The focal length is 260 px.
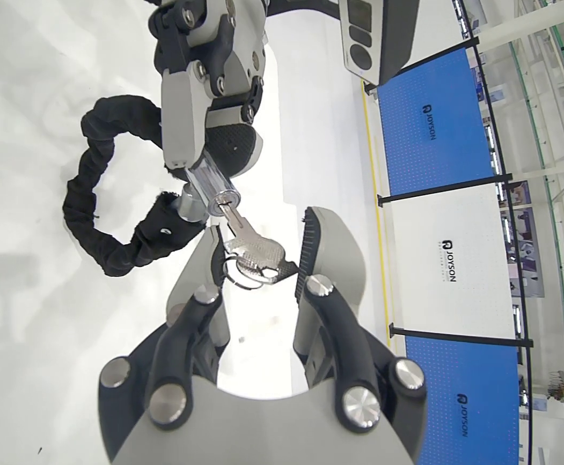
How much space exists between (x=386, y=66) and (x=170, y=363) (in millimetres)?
182

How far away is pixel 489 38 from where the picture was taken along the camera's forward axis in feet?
9.020

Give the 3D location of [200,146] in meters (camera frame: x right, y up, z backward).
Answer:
(-0.043, 0.046, -0.132)

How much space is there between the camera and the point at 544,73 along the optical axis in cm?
264.9

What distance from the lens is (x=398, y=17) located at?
12.7 cm

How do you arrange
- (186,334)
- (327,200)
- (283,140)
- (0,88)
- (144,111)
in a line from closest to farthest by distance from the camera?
1. (186,334)
2. (144,111)
3. (0,88)
4. (283,140)
5. (327,200)

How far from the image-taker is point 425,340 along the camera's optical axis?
10.221 ft

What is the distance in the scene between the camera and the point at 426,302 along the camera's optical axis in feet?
9.974

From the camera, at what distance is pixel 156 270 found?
37.2cm

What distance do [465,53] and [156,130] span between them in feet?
11.724

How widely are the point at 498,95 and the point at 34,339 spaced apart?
4.324 metres

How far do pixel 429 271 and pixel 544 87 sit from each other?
2491 mm

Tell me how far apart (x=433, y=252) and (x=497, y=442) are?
7.520 feet

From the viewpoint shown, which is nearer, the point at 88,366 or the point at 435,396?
the point at 88,366

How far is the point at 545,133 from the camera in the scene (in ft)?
8.902

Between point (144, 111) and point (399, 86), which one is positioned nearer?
point (144, 111)

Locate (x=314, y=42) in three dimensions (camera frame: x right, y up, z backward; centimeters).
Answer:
(28.7, 172.4, -222.9)

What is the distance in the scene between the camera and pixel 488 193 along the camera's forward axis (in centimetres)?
259.5

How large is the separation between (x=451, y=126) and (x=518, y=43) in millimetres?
1522

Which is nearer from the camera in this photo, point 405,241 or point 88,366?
point 88,366

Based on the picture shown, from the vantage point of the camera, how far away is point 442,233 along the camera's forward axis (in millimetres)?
2851

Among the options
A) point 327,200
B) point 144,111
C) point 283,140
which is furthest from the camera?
point 327,200

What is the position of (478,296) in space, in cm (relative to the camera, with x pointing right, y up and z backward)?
(213.0, -69.7, -274.1)
